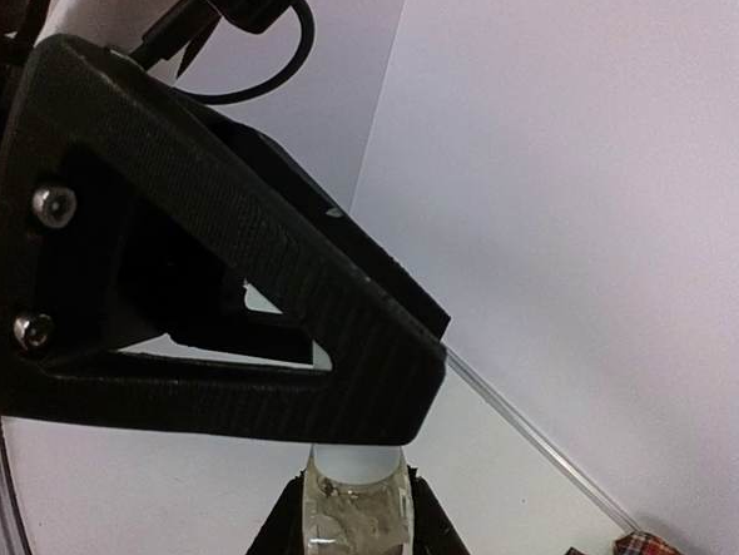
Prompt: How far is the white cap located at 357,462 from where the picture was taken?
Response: 7.3 cm

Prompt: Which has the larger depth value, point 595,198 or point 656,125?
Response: Point 595,198

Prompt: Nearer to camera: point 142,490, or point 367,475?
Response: Point 367,475

